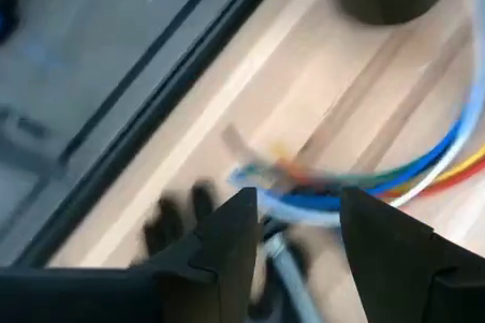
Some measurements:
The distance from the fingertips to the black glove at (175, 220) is 20.6 cm.
